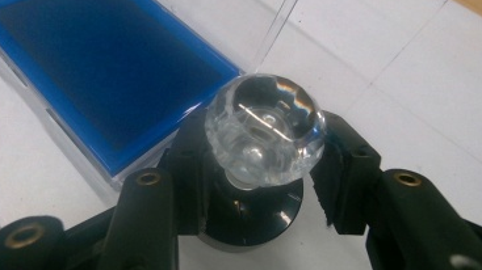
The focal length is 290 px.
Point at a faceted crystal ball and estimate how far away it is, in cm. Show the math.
Position in the image: (265, 119)
Opposite edges: (213, 149), (318, 109)
Apparent size = √((318 - 213)² + (149 - 109)²) = 112 px
Physical size ≈ 3.4 cm
Distance from the camera = focal length × physical size / apparent size = 290 × 3.4 / 112 = 8.8 cm
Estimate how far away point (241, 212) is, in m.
0.103
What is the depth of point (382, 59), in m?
0.203
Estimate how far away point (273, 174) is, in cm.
7.9
